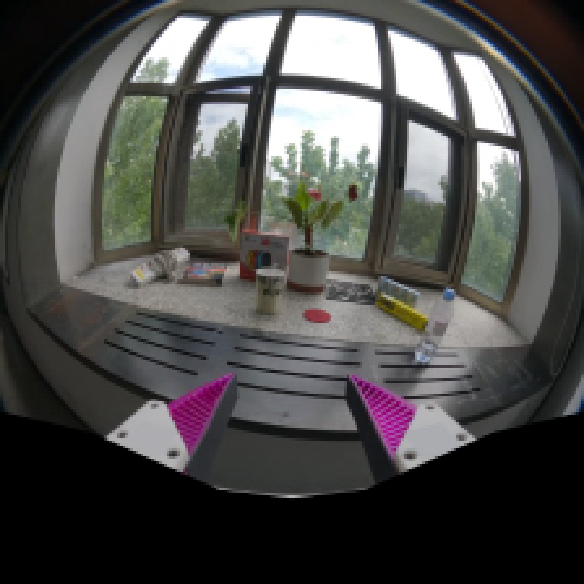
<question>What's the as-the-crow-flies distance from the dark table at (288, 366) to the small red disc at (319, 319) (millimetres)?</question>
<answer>Looks like 252 mm.</answer>
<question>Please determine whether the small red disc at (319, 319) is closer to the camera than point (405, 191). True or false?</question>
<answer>True.</answer>
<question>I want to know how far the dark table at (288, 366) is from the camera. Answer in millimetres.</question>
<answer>Roughly 506 mm from the viewpoint.</answer>
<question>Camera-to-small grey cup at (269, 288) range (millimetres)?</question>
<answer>Maybe 689 mm.</answer>
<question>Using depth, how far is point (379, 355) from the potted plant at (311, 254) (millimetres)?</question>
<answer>531 mm</answer>
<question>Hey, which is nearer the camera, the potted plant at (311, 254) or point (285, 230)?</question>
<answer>The potted plant at (311, 254).</answer>
